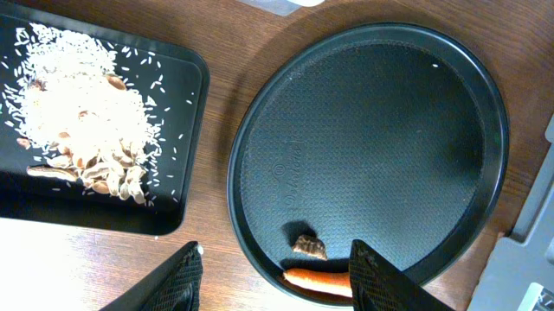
Up or down in the image to point at the carrot located at 324,282?
(A) up
(B) down
(B) down
Tell me whether the shallow black tray located at 368,162 sits left of the fingers.
(A) Yes
(B) No
(B) No
If we only count the gripper's forward direction, how far is the carrot located at 324,282 from the fingertips?
(A) 319 mm
(B) 564 mm
(C) 102 mm
(D) 181 mm
(D) 181 mm
Going 100 mm along the direction the fingers point: short of the shallow black tray located at 368,162 still?
(A) No
(B) Yes
(B) Yes
With respect to the gripper, is the carrot located at 324,282 located on the left or on the right?
(A) right
(B) left
(A) right
